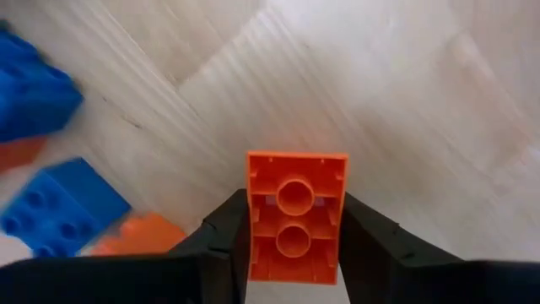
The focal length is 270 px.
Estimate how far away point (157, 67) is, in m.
0.109
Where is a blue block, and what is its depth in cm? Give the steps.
Pixel: (64, 208)
Endpoints: (29, 181), (90, 240)
Apparent size = √((90 - 29)² + (240 - 181)²) = 85 px
Actual size ≈ 3.1 cm
Distance from the camera = focal length × actual size / apparent size = 270 × 3.1 / 85 = 9.8 cm
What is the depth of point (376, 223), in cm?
7.5
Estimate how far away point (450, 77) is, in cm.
10.1
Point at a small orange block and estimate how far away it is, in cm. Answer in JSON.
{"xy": [19, 151], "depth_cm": 11.2}
